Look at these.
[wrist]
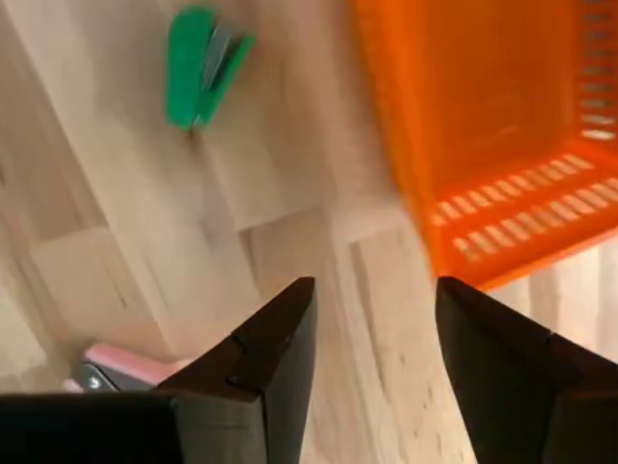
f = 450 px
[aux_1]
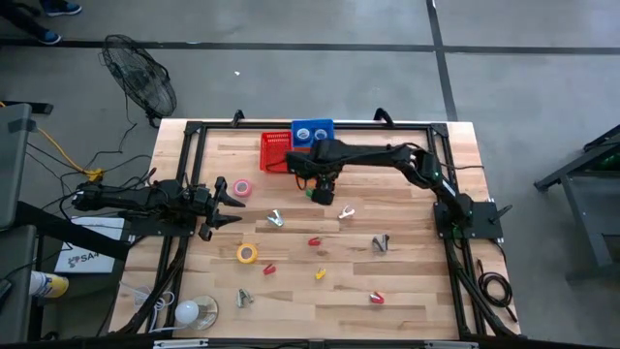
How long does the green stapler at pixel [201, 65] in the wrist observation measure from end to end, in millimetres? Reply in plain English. I make the green stapler at pixel [201, 65] in the wrist observation about 36 mm.
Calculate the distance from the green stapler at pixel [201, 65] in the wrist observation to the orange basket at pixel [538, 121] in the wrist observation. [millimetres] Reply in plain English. The distance is about 144 mm.
